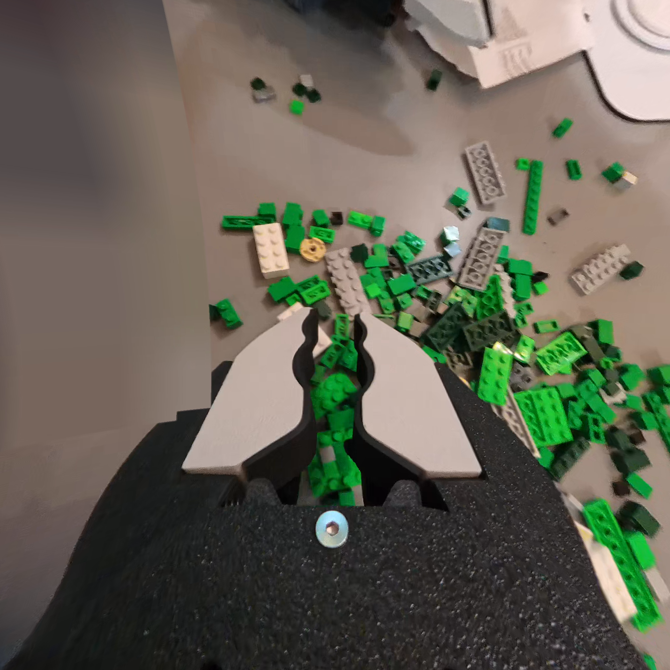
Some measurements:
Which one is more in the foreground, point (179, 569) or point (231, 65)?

point (179, 569)

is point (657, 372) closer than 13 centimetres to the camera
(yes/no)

no

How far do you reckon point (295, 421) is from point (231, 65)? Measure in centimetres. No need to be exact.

approx. 27 centimetres

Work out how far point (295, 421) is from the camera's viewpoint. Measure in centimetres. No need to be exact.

approx. 7 centimetres

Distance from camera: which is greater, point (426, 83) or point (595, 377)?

point (426, 83)

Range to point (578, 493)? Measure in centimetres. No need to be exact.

approx. 17 centimetres

